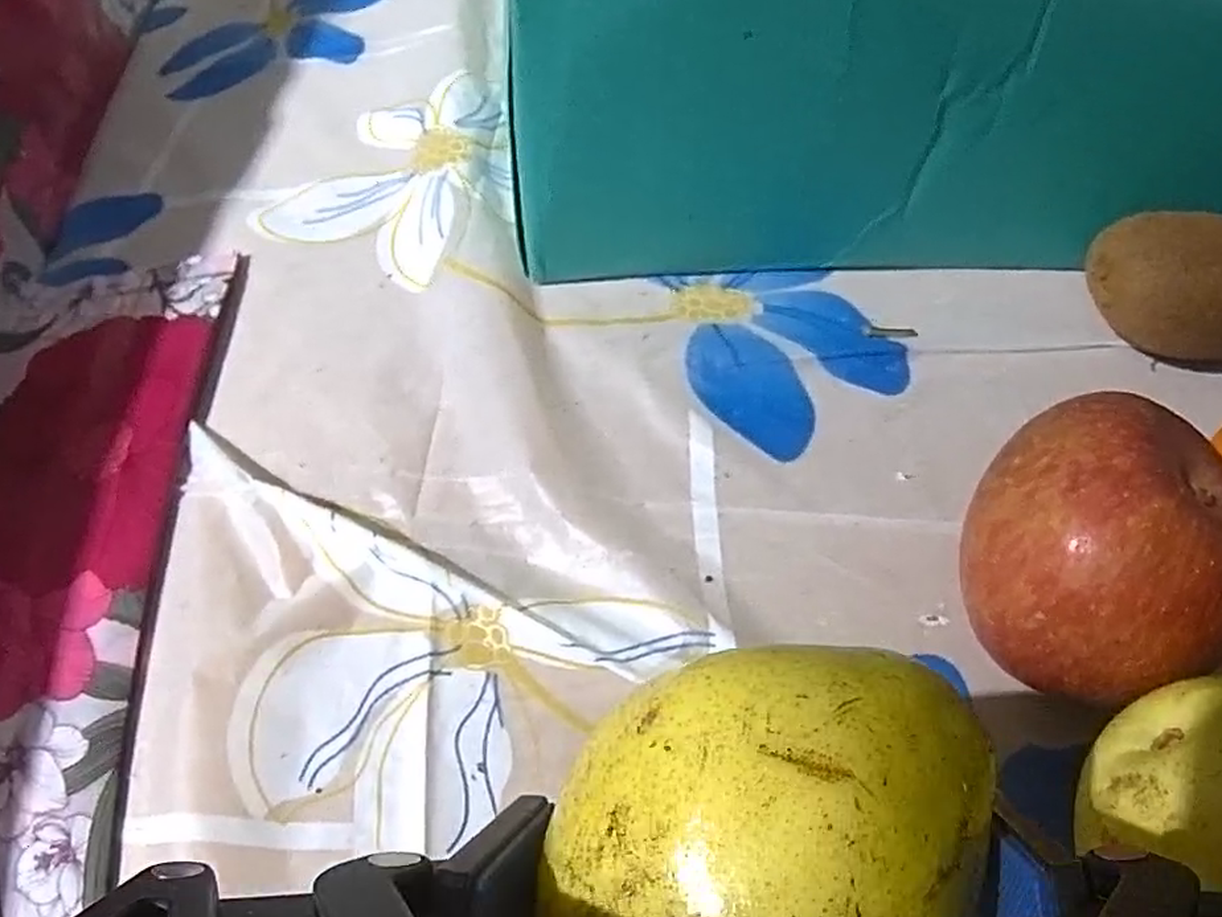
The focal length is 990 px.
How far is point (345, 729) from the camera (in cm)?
19.0
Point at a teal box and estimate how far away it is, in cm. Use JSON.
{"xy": [825, 8], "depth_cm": 19.9}
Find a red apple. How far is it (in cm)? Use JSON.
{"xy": [1119, 559], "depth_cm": 16.9}
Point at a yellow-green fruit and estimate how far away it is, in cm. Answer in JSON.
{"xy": [766, 844], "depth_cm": 10.4}
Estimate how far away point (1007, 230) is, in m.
0.27
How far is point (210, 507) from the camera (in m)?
0.21
